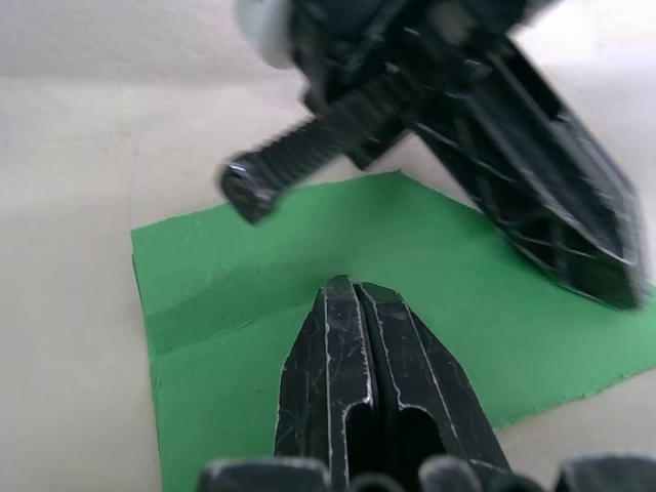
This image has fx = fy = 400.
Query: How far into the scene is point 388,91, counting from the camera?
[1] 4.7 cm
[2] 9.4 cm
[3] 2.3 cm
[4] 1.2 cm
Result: [2]
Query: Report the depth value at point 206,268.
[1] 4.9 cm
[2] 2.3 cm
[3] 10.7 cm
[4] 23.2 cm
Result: [3]
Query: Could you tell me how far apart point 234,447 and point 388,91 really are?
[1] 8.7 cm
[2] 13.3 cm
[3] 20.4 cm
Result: [1]
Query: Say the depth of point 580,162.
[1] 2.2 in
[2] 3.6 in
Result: [2]
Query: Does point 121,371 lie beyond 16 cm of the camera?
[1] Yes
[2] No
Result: [2]
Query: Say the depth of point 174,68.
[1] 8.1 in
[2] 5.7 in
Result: [2]
